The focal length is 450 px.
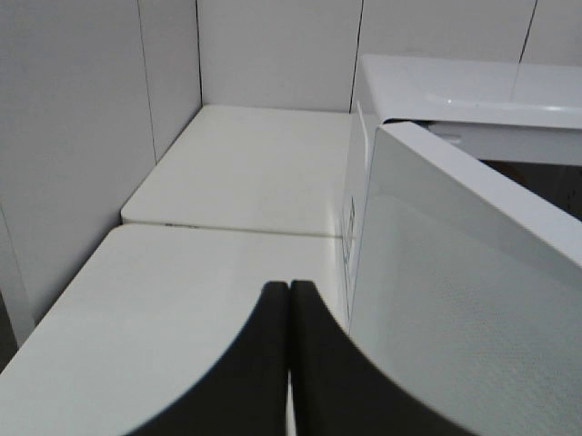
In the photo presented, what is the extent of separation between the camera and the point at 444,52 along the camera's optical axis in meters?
0.982

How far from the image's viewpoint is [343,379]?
7.4 centimetres

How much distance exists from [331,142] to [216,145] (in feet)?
0.779

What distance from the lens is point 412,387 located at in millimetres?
340

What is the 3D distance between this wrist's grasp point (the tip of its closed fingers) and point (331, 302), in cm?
41.8

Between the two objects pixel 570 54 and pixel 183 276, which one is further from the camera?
pixel 570 54

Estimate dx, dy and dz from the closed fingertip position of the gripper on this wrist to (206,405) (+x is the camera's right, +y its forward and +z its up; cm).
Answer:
(-1.2, -5.5, 0.2)

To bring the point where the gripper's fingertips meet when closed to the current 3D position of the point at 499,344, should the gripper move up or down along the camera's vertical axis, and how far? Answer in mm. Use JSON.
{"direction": "down", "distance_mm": 47}

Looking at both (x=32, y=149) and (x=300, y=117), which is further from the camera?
(x=300, y=117)

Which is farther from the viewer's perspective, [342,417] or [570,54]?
[570,54]

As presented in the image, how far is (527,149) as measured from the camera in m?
0.357

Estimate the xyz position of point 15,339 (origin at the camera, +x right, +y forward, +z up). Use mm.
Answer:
(-313, 517, -161)

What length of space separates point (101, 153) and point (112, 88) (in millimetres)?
96

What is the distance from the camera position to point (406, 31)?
968 mm

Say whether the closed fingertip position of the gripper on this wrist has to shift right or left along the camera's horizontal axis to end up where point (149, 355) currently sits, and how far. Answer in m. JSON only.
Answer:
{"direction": "left", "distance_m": 0.141}

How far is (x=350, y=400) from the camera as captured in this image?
0.220 ft

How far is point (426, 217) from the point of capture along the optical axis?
295mm

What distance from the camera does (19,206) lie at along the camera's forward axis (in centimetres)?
47.7

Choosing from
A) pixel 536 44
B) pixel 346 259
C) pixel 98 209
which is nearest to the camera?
pixel 346 259

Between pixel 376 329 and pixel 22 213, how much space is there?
384 mm

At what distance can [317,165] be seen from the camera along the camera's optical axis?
842mm

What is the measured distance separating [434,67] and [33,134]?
0.435 meters

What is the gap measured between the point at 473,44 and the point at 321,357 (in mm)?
1034

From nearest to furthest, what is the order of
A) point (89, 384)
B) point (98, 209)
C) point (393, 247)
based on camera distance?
point (393, 247) → point (89, 384) → point (98, 209)

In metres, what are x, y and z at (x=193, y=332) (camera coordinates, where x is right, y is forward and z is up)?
(-0.103, 0.485, -0.145)

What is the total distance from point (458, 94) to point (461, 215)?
170mm

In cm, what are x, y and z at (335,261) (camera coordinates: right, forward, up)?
(6.1, 59.4, -8.3)
